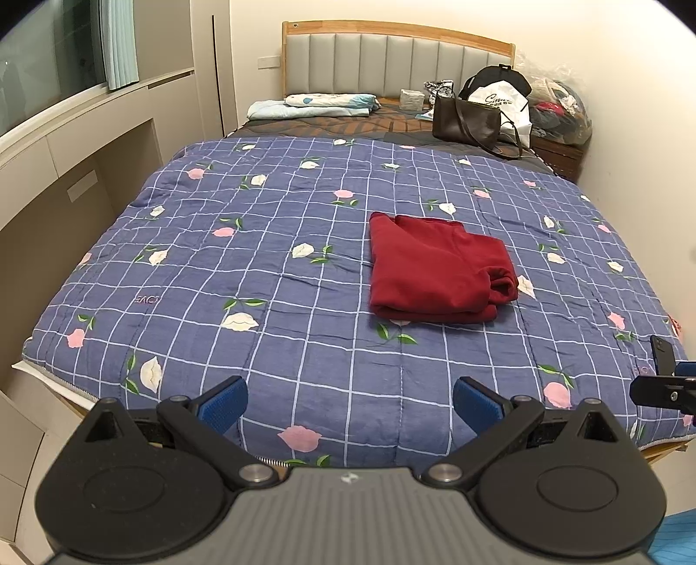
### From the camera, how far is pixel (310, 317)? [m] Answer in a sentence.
The picture puts pixel (310, 317) at a depth of 0.487 m.

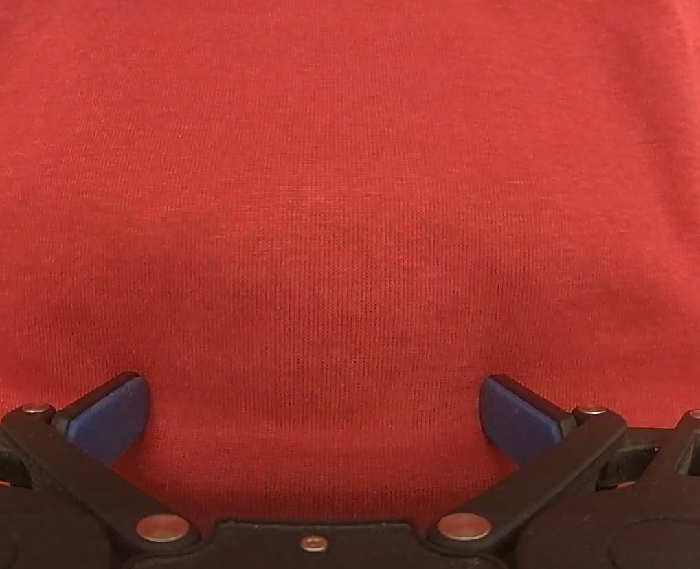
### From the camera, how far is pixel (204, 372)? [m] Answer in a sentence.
The picture puts pixel (204, 372) at a depth of 0.150 m.

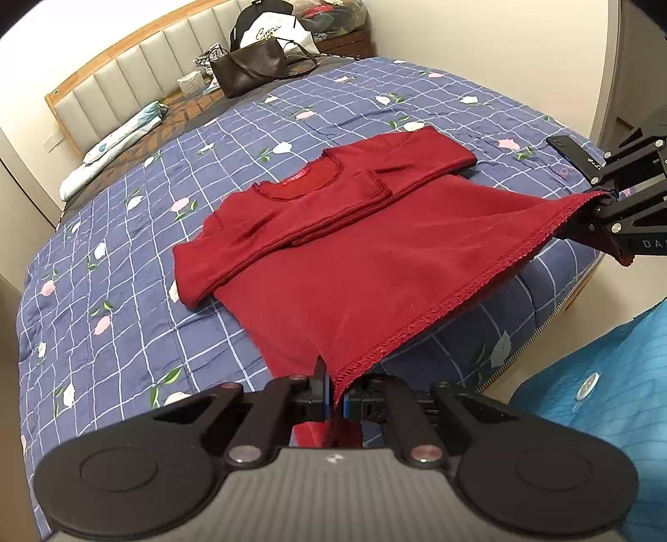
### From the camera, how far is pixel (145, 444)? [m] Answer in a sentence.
The picture puts pixel (145, 444) at a depth of 0.054 m.

